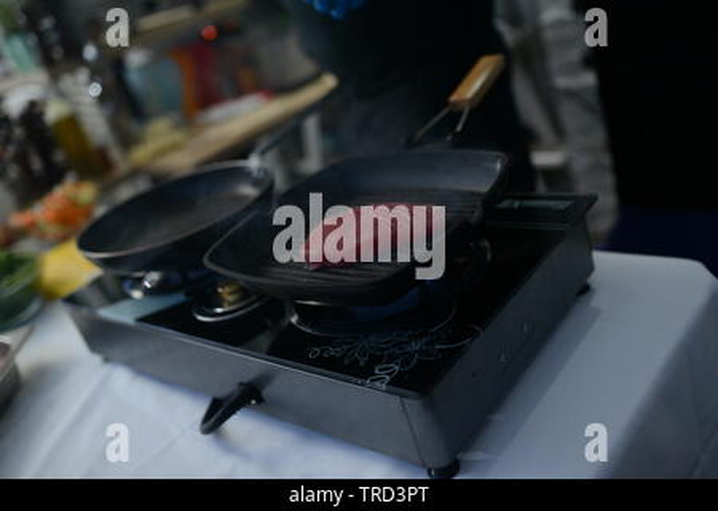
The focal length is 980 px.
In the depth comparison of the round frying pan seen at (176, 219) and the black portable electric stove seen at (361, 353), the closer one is the black portable electric stove.
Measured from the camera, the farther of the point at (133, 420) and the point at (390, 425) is the point at (133, 420).
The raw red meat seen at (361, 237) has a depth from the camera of forty-three inches.
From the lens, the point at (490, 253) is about forty-five inches away.
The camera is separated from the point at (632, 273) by forty-eight inches.
